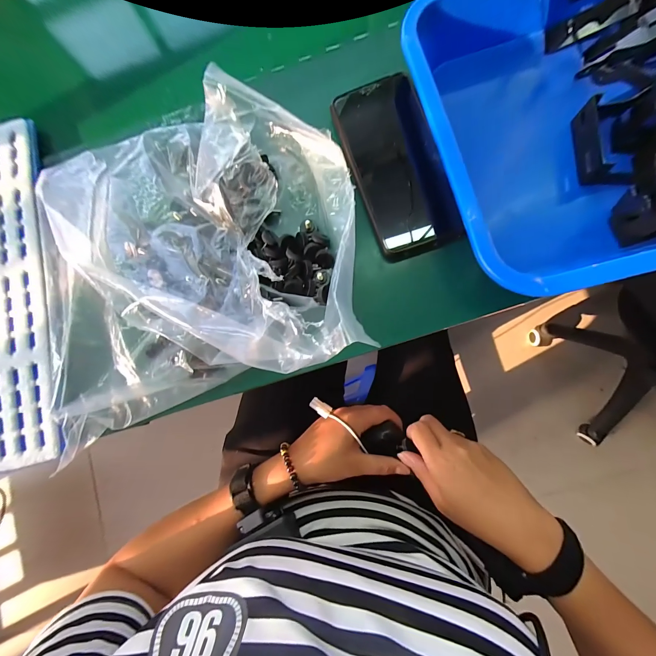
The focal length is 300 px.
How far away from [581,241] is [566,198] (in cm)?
4.2

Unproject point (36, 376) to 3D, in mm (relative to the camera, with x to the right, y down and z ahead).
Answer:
(-268, 45, 273)

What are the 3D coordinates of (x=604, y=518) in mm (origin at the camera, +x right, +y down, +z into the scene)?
(805, 556, 876)

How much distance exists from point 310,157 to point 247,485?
1.079ft

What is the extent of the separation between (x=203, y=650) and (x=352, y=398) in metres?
0.432

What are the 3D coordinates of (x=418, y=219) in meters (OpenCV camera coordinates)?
(0.082, -0.097, 0.272)

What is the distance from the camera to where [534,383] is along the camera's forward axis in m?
0.928

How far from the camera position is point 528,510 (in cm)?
26.5

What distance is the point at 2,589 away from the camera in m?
1.129

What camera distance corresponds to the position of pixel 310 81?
0.319 metres

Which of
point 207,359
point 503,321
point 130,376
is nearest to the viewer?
point 207,359

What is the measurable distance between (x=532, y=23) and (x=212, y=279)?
358mm

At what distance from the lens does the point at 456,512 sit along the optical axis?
28.0cm

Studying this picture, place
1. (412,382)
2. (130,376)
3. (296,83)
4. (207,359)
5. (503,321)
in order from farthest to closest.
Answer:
(503,321), (412,382), (296,83), (130,376), (207,359)

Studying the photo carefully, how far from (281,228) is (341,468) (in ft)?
0.824

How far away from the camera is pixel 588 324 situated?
92.3 cm

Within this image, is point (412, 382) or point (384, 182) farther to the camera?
point (412, 382)

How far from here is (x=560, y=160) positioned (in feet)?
0.901

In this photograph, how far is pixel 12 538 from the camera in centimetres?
115.6

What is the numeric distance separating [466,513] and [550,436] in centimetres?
83.7

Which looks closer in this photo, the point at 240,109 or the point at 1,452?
the point at 240,109

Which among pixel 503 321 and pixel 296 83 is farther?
pixel 503 321

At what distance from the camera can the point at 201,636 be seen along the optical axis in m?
0.173
